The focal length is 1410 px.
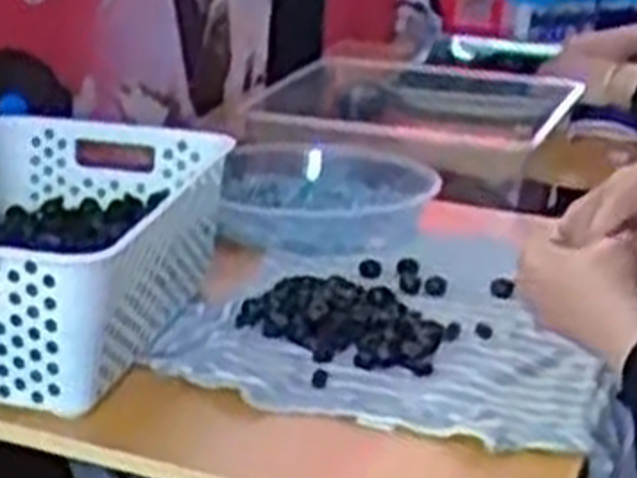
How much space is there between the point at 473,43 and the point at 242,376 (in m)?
0.717

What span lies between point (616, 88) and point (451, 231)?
0.260 metres

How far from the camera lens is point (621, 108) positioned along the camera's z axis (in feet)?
4.180

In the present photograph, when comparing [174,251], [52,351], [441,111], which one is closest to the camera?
[52,351]

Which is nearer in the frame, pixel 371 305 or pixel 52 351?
pixel 52 351

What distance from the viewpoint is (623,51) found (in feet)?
4.144

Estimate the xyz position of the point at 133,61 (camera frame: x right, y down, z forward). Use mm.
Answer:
(-192, -184, 1460)

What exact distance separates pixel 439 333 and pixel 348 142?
319 millimetres

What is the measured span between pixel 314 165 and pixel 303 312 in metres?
0.266

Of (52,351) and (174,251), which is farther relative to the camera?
(174,251)

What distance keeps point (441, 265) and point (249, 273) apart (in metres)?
0.150

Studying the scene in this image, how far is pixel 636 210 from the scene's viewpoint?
885 millimetres

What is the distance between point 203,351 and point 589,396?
0.240m

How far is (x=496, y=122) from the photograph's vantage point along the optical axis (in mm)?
1348

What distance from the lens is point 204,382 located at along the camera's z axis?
0.897 m

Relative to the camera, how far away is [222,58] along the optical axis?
1.565m

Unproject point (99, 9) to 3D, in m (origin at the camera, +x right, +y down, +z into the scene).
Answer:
(-0.219, -0.230, 1.406)

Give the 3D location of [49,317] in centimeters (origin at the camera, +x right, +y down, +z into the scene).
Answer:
(-16.0, 4.7, 83.2)

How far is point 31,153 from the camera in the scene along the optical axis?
3.552 ft

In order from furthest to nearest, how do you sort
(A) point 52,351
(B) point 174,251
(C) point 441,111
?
(C) point 441,111 → (B) point 174,251 → (A) point 52,351

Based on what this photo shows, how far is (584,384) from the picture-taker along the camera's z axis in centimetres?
90.0

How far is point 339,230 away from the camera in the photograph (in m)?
1.085
